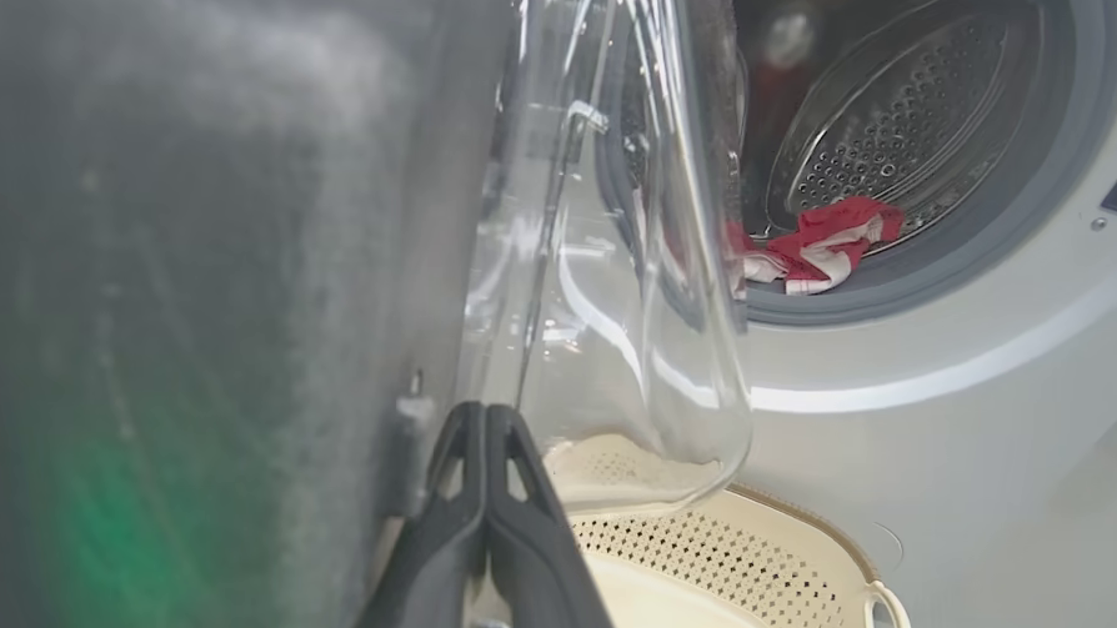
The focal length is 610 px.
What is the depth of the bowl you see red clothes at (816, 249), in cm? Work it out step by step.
Actual size ≈ 6.4 cm
Endpoints: (808, 210), (825, 290)
Size in the image = √((825 - 808)² + (290 - 210)²) = 82 px
Depth = focal length · actual size / size in the image = 610 · 6.4 / 82 = 47.6 cm
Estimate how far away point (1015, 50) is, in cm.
34.6
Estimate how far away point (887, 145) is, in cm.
41.1
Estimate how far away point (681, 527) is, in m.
0.565
